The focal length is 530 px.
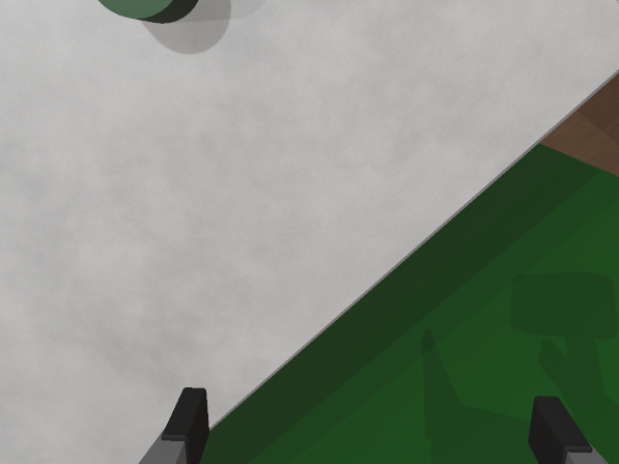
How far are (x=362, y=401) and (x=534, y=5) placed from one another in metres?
0.397

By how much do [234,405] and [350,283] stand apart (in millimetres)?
90

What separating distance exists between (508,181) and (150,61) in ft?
1.642

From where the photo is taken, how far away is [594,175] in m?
0.487

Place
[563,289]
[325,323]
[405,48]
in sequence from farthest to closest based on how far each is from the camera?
[563,289], [325,323], [405,48]

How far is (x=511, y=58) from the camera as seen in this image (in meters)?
0.213

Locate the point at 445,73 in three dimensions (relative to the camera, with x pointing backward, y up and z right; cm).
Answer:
(-21.6, 6.5, 5.5)

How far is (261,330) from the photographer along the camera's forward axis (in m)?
0.256

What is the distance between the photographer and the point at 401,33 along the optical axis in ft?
0.695

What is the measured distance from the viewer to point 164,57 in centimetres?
21.9

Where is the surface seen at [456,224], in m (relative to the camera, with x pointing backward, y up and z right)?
(-0.647, 0.009, 0.179)

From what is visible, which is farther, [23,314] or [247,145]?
[23,314]

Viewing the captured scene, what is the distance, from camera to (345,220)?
0.237m

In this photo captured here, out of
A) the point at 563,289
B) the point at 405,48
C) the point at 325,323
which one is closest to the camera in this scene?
the point at 405,48

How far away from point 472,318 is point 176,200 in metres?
0.322

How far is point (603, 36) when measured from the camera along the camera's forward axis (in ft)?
0.684

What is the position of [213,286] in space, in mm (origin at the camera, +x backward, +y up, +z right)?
(-250, -26, -45)

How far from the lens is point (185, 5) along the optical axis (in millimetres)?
201

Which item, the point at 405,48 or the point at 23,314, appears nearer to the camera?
the point at 405,48

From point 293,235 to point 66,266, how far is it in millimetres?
109

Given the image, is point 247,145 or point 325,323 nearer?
point 247,145

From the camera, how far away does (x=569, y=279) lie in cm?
40.6

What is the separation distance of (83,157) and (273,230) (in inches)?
3.52
